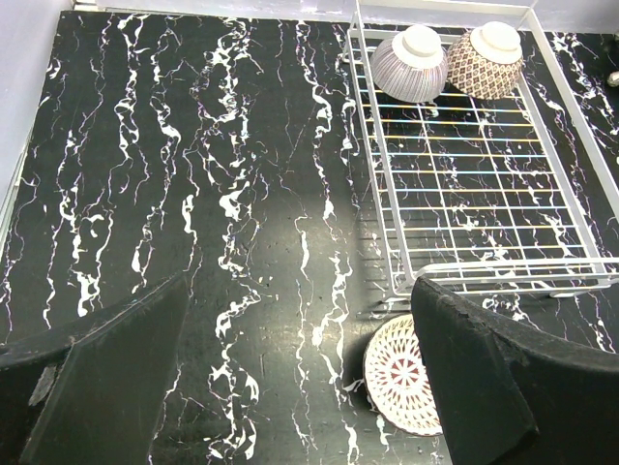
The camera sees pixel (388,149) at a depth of 542 mm.
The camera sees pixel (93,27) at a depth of 574 mm.
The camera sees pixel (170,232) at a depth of 458 mm.
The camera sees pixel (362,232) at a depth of 485 mm.
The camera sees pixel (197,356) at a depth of 406 mm.
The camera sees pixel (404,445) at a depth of 393 mm.
